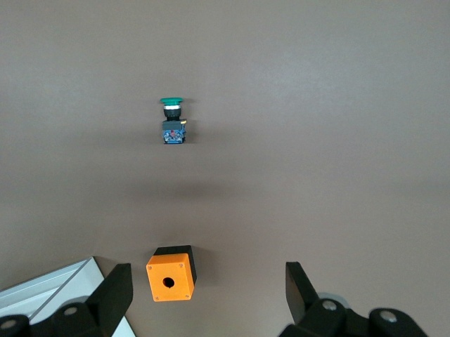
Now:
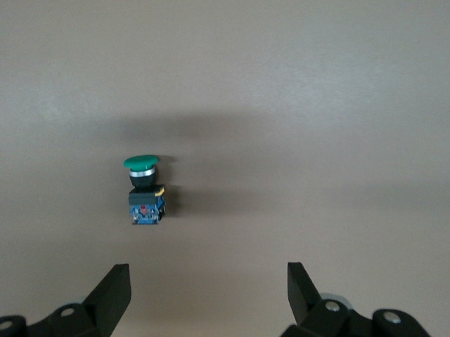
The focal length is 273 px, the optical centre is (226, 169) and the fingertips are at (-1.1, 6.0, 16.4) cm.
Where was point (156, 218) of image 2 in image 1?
[181, 140]
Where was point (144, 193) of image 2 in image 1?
[173, 121]
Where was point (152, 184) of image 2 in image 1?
[178, 117]
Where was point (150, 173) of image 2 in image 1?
[177, 107]
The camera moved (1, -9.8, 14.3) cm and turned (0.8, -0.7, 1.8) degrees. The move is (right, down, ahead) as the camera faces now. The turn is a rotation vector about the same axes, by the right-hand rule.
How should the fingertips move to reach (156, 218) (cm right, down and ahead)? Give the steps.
In image 1: (181, 140)
Lens distortion: small
Without the rotation = (181, 140) rotated by (-0.8, 0.7, -1.8) degrees = (184, 145)
Parallax in y = 145 - 218 = -73 px
Pixels from centre = 145 - 169 = -24 px
Depth = (focal length · move down - pixels from centre · move ahead) / parallax = (273 · (-9.8) - (-24) · 14.3) / (-73) = (-2675.4 - (-343.2)) / (-73) = -2332.2 / (-73) = 31.9 cm
Right of the camera = (x - centre x) · depth / focal length = (156 - 226) · 31.9 / 273 = -8.2 cm
Down from the camera = (y - centre y) · depth / focal length = (218 - 169) · 31.9 / 273 = 5.7 cm
From the fingertips = (right, down, depth) - fingertips = (-8.2, 5.7, 31.9) - (-1.1, 6.0, 16.4) = (-7.1, -0.3, 15.5) cm
Would closing now pinch that exact spot? no
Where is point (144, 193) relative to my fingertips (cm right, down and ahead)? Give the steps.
In image 1: (173, 121)
Lens distortion: small
Without the rotation = (173, 121) rotated by (-0.8, 0.7, -1.8) degrees = (175, 127)
Parallax in y = 127 - 193 = -66 px
Pixels from centre = 127 - 169 = -42 px
Depth = (focal length · move down - pixels from centre · move ahead) / parallax = (273 · (-9.8) - (-42) · 14.3) / (-66) = (-2675.4 - (-600.6)) / (-66) = -2074.8 / (-66) = 31.4 cm
Right of the camera = (x - centre x) · depth / focal length = (144 - 226) · 31.4 / 273 = -9.4 cm
Down from the camera = (y - centre y) · depth / focal length = (193 - 169) · 31.4 / 273 = 2.8 cm
From the fingertips = (right, down, depth) - fingertips = (-9.4, 2.8, 31.4) - (-1.1, 6.0, 16.4) = (-8.3, -3.2, 15.0) cm
Would closing now pinch that exact spot? no
